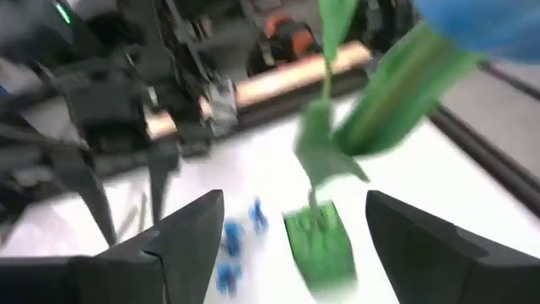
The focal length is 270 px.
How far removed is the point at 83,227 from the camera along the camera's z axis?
0.434 meters

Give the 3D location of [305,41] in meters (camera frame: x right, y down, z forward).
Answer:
(0.192, -0.640, 1.558)

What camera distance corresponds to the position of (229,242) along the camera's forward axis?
1.033 feet

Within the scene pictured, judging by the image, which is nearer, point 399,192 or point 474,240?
point 474,240

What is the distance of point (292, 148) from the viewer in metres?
0.430

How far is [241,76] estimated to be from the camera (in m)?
2.484

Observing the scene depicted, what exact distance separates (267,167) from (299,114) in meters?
0.129

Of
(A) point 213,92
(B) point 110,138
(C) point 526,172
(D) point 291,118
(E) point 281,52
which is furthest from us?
(E) point 281,52

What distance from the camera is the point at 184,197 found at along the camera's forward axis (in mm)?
420

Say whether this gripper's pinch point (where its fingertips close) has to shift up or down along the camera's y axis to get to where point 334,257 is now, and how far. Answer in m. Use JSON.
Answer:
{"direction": "down", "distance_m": 0.072}

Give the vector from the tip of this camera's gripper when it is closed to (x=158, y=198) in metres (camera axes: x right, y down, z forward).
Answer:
(-0.120, 0.024, 0.152)

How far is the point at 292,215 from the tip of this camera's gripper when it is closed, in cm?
15.5

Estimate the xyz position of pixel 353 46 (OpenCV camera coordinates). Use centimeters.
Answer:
(18.6, -24.2, 61.0)

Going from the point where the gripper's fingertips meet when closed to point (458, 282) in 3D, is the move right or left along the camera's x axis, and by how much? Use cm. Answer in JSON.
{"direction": "right", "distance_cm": 3.2}

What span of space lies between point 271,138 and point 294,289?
0.246 metres

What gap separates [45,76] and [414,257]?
11.60 inches

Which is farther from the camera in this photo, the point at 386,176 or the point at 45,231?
the point at 45,231

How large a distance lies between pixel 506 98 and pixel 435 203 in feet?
5.502

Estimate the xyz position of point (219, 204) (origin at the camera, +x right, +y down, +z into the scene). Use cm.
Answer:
(-1.8, 1.8, 9.6)

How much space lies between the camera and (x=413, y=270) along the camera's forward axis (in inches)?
3.00

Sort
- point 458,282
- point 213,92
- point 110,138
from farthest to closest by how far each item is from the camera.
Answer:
1. point 213,92
2. point 110,138
3. point 458,282

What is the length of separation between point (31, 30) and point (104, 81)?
0.184 ft

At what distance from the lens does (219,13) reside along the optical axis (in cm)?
280.9

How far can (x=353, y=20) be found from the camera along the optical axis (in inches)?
70.27

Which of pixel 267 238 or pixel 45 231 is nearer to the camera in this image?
pixel 267 238

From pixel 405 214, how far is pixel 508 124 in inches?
68.78

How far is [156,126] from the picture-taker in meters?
0.587
